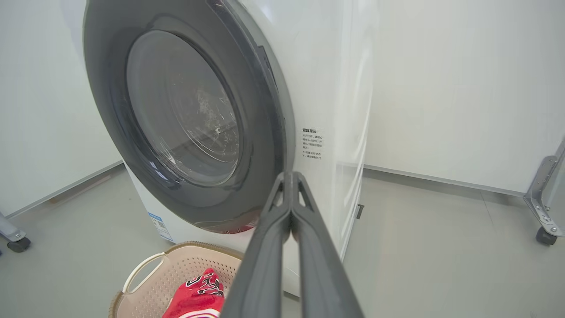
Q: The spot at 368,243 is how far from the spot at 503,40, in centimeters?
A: 71.8 centimeters
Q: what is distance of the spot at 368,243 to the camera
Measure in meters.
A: 0.688 meters
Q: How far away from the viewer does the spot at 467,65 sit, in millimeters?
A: 649 millimeters
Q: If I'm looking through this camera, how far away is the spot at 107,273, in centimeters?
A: 65.7 centimeters
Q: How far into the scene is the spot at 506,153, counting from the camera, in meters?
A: 0.712 meters
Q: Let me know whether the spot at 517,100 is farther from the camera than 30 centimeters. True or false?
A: true
